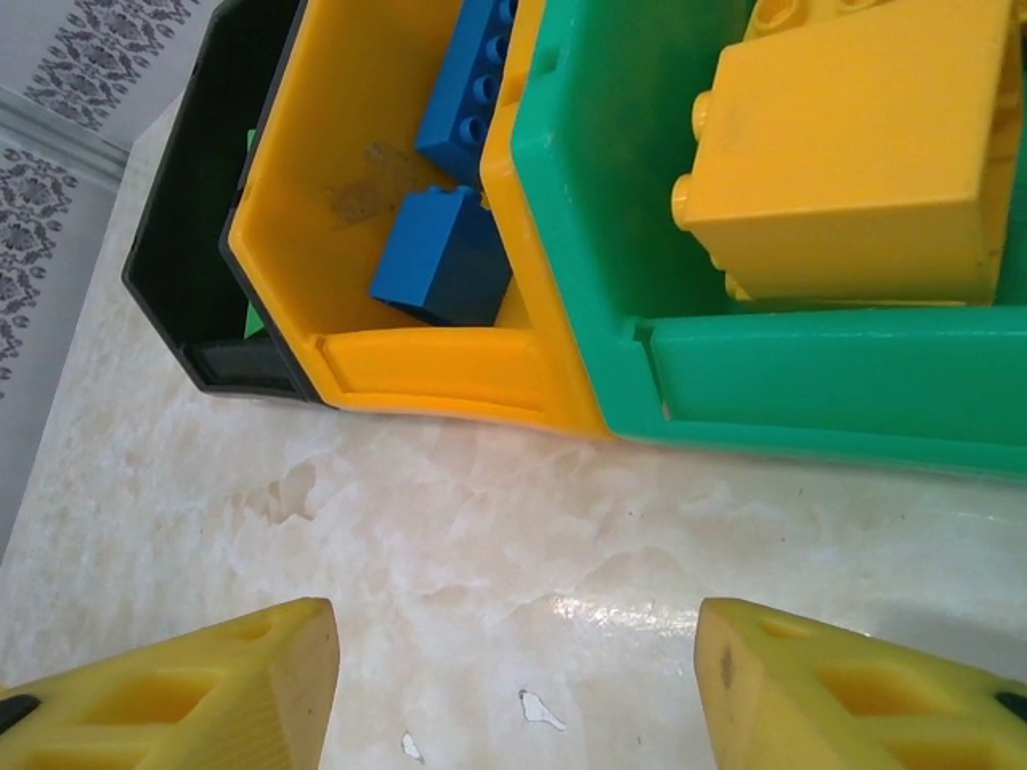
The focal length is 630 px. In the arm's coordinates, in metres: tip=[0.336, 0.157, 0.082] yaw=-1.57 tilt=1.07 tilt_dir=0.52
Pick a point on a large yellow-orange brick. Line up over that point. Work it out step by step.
Large yellow-orange brick: at (851, 161)
Where the gripper would land: (729, 642)
Error right in the image ≈ 0.057 m
Error up in the image ≈ 0.056 m
Image right, in the arm's axes = (cos(yaw), sin(yaw)) = (cos(-1.57), sin(-1.57)) = (0.001, -1.000)
Image up, in the arm's axes = (-sin(yaw), cos(yaw)) = (1.000, 0.001)
Move = error right × image right + error up × image up = 0.057 × (0.001, -1.000) + 0.056 × (1.000, 0.001) = (0.056, -0.057) m
New position = tip + move = (0.336, 0.157) + (0.056, -0.057) = (0.392, 0.100) m
Length of the move = √(0.056² + (-0.057)²) = 0.080 m
Lined up before moving (within 0.02 m)? 0.080 ≥ 0.02, so no
